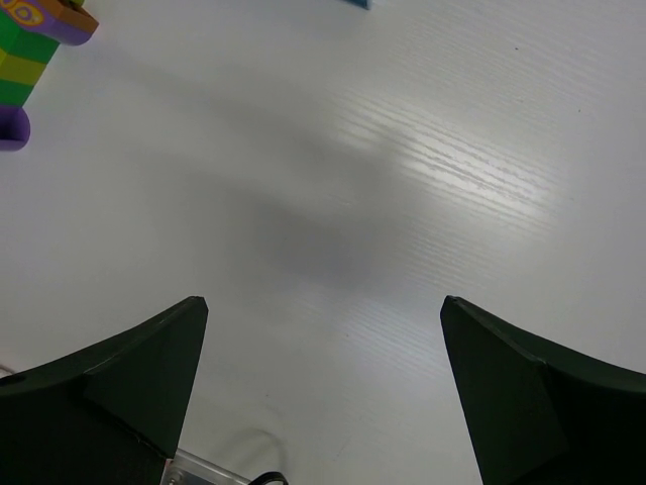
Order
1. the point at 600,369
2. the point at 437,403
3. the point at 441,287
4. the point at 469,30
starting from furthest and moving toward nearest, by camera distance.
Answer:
the point at 437,403
the point at 441,287
the point at 469,30
the point at 600,369

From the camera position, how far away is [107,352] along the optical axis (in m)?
0.090

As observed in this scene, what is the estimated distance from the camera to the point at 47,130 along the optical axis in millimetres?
284

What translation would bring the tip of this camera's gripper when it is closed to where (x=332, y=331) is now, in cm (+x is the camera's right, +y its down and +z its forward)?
(0.4, 4.0, 14.3)

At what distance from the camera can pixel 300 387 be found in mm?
306

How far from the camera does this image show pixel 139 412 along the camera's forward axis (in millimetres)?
95

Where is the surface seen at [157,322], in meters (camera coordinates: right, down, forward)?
(-0.049, 0.021, 0.112)

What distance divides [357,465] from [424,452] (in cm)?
5.4

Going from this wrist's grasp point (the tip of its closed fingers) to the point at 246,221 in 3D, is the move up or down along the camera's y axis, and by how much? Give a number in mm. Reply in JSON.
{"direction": "up", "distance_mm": 40}

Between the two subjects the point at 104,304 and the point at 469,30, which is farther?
the point at 104,304

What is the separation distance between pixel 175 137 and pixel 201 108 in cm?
2.8

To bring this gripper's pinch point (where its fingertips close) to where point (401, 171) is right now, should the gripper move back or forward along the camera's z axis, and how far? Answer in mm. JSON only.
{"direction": "forward", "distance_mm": 112}

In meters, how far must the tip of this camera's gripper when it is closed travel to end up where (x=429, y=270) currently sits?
0.143

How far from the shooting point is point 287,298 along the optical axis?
11.45 inches

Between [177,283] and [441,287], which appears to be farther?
[177,283]

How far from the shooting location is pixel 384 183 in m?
0.264

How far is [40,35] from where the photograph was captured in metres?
0.253

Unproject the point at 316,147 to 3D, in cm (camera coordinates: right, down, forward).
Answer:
(-0.9, -6.7, 26.4)

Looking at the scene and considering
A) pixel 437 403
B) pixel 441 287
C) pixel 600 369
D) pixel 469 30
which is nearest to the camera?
pixel 600 369

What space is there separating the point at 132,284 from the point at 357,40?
238mm

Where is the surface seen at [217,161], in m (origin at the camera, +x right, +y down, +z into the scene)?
(-0.078, -0.060, 0.274)

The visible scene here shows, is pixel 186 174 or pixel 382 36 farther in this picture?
pixel 186 174

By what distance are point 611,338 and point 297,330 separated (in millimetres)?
218

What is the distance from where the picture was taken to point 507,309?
273mm

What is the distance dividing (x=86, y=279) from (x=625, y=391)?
0.343 metres

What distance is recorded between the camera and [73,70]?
0.272m

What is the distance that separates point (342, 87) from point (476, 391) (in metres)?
0.203
